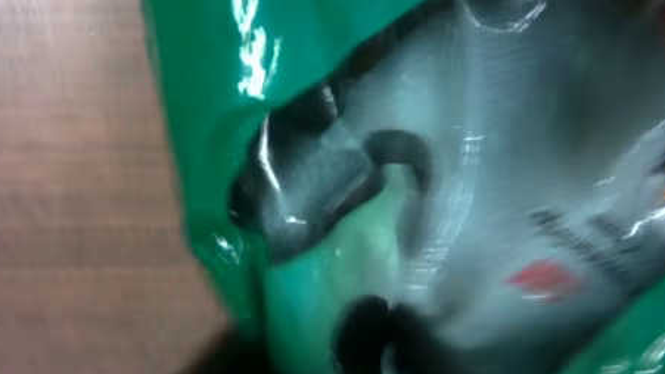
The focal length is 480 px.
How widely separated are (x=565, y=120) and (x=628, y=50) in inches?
0.58

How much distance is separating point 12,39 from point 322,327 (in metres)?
0.072

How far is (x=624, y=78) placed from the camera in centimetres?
7.7

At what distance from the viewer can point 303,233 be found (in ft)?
0.248

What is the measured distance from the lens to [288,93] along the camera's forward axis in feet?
0.254

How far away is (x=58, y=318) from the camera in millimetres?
100

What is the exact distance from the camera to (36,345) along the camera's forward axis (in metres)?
0.102

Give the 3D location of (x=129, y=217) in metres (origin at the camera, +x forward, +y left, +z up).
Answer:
(0.092, 0.039, -0.006)

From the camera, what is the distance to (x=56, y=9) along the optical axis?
7.9 centimetres

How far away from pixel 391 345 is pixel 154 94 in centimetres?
6.1

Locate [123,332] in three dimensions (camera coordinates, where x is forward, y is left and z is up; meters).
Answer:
(0.101, 0.044, -0.030)

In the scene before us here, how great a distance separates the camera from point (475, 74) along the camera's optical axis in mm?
76

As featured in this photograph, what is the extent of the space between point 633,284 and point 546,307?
0.056 ft

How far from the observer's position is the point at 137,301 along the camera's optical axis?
0.098 meters

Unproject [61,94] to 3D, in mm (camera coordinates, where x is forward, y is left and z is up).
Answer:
(84, 49, 17)

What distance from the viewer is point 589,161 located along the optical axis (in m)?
0.080

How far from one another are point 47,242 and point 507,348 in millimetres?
92

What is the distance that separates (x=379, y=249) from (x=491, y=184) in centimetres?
2.2
